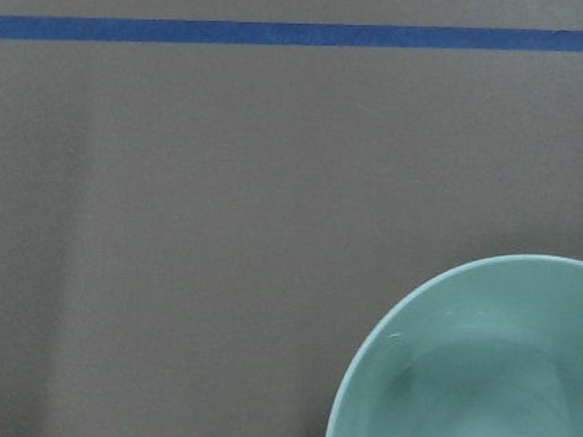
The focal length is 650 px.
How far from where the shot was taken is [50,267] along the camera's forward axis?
8.20 inches

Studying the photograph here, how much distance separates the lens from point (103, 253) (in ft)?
0.691

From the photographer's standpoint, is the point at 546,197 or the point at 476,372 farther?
the point at 546,197

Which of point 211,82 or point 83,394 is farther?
point 211,82

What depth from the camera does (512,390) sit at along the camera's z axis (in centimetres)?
20.1

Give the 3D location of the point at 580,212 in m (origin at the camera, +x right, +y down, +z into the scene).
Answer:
(0.103, -0.002, 0.224)

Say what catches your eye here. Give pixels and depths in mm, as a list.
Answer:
- bowl (539, 436): 196 mm

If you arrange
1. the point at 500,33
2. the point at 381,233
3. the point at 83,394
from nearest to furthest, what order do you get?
1. the point at 83,394
2. the point at 381,233
3. the point at 500,33

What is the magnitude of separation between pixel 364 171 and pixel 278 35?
61 millimetres

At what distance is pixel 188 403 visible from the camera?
19.7 cm

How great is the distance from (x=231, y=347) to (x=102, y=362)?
0.039m

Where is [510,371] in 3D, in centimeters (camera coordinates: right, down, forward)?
(7.0, 4.9, 20.2)

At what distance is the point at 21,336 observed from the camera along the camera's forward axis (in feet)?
0.659

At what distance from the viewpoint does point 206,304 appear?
0.207m

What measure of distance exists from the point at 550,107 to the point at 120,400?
18.2 cm

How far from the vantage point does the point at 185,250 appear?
21.2cm

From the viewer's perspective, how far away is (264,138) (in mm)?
227

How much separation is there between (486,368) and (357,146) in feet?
0.286
